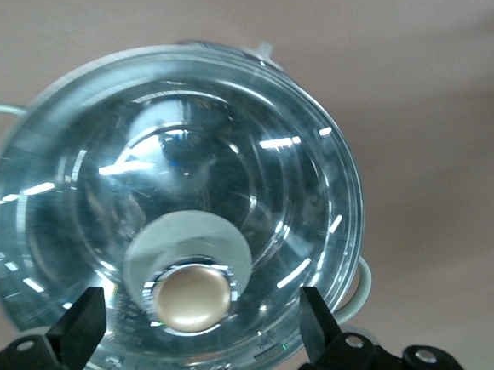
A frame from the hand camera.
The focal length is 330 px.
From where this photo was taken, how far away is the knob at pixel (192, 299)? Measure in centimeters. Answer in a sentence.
From the lens, the knob at pixel (192, 299) is about 16.3 cm away.
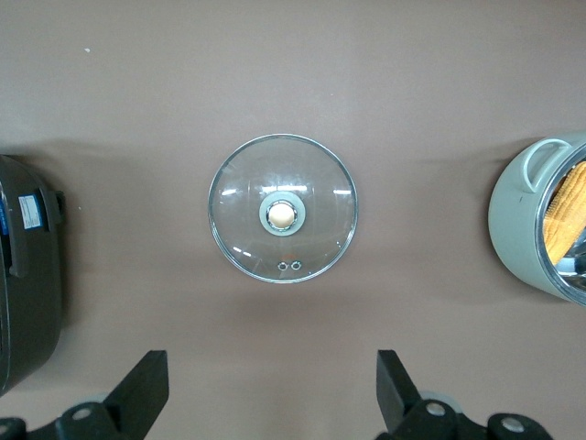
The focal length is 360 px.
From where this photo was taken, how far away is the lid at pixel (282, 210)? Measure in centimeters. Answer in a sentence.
From the lens, the lid at pixel (282, 210) is about 51.3 cm away.
